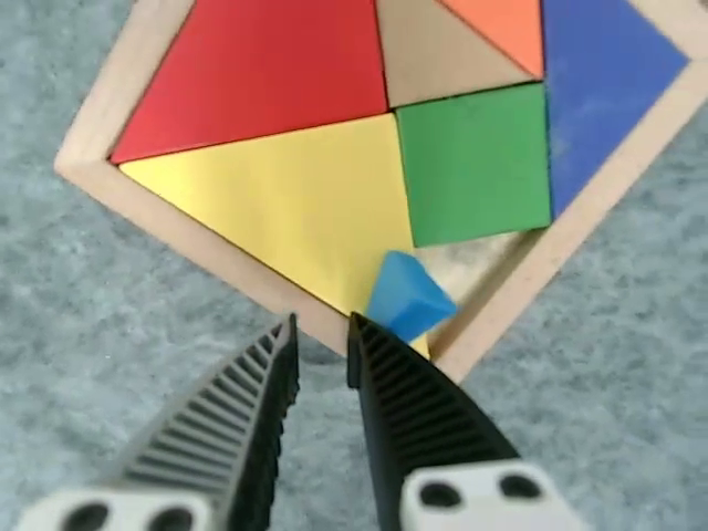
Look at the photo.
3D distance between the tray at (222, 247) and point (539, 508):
0.089 m
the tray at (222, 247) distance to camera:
0.126 m
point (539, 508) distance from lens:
0.070 m
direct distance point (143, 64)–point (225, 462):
0.088 m
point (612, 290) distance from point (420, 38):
0.088 m
